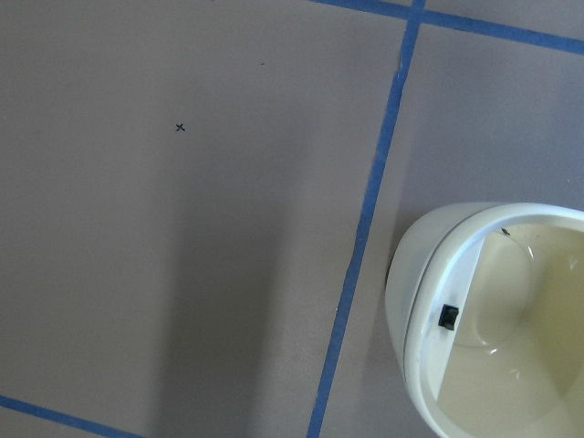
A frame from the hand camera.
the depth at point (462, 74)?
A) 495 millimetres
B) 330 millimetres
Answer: B
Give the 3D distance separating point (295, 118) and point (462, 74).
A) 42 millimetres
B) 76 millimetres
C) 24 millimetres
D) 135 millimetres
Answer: D
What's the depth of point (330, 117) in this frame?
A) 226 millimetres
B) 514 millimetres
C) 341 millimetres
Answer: C
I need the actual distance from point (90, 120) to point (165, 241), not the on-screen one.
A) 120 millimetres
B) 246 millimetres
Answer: A
